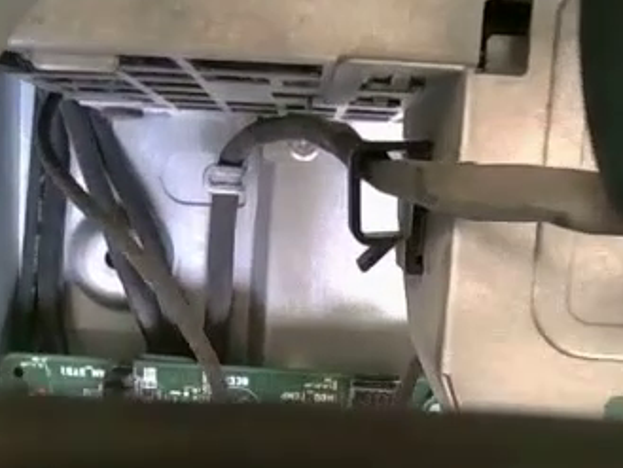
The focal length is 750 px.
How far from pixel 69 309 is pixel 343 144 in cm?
9.3

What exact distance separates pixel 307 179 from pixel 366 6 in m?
0.096

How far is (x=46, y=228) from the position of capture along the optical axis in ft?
0.635

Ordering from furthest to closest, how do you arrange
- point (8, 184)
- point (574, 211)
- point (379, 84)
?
point (8, 184), point (379, 84), point (574, 211)

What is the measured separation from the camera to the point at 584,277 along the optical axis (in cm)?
10.0

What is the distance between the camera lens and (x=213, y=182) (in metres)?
0.194

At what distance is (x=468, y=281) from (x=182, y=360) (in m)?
0.103

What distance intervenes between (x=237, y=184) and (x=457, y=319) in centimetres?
10.3

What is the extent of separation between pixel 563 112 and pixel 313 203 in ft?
0.335

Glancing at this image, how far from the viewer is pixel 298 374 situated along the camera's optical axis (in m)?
0.184

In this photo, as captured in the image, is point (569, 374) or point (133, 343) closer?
point (569, 374)

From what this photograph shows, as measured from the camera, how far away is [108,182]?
193 millimetres

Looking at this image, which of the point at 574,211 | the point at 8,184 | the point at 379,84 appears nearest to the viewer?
the point at 574,211

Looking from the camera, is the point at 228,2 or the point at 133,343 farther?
the point at 133,343

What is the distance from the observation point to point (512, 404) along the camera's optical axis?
101mm

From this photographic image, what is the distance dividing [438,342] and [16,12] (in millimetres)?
67

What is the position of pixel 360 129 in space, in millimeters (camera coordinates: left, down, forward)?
(-12, -25, 184)

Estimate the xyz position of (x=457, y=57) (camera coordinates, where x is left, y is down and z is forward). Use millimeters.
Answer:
(-19, -23, 101)

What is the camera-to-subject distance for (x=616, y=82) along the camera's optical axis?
66 millimetres

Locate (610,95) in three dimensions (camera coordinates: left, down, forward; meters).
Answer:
(-0.026, -0.012, 0.067)

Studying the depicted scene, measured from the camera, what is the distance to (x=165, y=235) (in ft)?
0.643

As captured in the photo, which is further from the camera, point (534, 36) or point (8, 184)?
point (8, 184)

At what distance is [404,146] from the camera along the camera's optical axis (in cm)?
12.0
